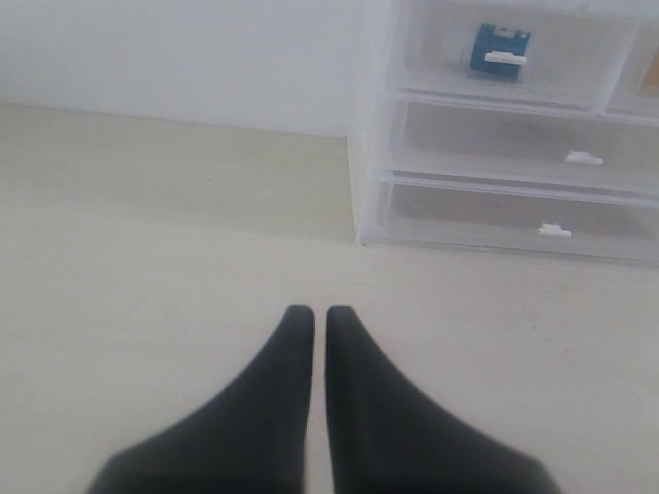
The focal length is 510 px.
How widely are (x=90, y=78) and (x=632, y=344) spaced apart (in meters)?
0.655

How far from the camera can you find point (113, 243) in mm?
437

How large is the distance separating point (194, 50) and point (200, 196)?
0.692 ft

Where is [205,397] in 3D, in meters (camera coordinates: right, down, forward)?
(-0.075, 0.107, 0.313)

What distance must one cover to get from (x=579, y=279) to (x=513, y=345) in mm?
128

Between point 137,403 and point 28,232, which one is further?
point 28,232

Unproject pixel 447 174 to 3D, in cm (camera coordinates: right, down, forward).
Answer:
(10.3, -4.3, 43.7)

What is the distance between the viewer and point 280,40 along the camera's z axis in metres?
0.613

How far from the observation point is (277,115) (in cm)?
66.9

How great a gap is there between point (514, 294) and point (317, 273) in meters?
0.168

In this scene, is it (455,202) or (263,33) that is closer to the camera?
(455,202)

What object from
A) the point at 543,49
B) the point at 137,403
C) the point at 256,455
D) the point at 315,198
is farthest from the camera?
the point at 315,198

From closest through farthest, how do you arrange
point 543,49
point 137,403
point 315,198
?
1. point 137,403
2. point 543,49
3. point 315,198

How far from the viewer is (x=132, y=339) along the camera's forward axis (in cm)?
34.7

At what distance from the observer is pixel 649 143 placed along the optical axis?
1.388 ft

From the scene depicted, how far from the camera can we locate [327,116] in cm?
66.6

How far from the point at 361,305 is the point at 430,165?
0.445 ft

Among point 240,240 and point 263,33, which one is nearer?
point 240,240

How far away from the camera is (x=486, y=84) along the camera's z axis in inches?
16.03

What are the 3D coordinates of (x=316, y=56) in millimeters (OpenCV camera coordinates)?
(-14, -206, 622)

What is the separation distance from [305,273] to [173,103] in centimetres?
35.9

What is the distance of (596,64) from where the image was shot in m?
0.395

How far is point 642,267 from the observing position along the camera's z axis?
490 millimetres
